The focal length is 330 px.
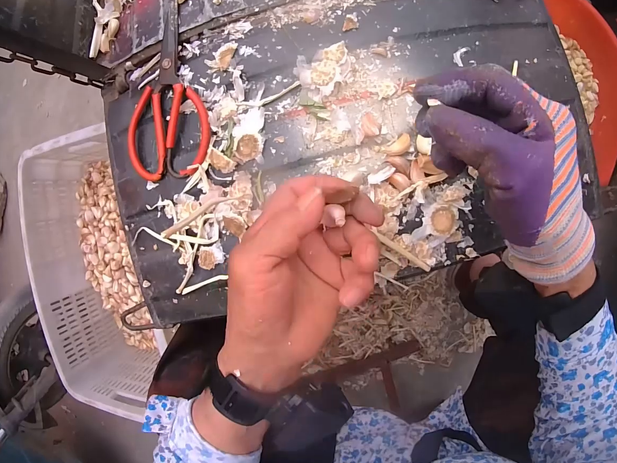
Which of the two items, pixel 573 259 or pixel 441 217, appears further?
pixel 441 217

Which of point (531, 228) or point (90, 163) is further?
point (90, 163)

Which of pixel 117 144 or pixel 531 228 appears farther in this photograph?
pixel 117 144

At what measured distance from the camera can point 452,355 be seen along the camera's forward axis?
70.7 cm

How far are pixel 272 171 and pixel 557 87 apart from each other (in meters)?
0.315

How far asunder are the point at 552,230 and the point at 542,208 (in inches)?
0.61

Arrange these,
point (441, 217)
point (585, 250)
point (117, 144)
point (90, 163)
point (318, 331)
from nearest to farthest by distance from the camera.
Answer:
point (585, 250)
point (318, 331)
point (441, 217)
point (117, 144)
point (90, 163)

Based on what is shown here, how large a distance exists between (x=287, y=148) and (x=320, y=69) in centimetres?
8.0

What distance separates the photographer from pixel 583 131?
25.4 centimetres

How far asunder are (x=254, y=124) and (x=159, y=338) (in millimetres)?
357

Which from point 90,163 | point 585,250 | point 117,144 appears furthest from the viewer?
point 90,163

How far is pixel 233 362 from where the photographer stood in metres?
0.191

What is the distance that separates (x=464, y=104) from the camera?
0.153m

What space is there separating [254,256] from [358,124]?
169mm

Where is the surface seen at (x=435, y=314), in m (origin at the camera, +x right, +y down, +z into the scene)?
(0.287, 0.194, 0.693)

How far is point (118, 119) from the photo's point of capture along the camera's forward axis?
317 millimetres

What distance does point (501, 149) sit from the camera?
0.133 m

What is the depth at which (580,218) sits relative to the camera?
0.133 metres

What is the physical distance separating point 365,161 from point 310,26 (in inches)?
5.70

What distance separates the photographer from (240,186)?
29.9 centimetres

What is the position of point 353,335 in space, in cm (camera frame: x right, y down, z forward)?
(9.6, 23.5, 70.4)

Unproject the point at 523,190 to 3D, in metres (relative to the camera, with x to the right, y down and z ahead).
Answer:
(0.101, -0.018, 0.130)

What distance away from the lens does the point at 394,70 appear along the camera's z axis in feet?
0.895
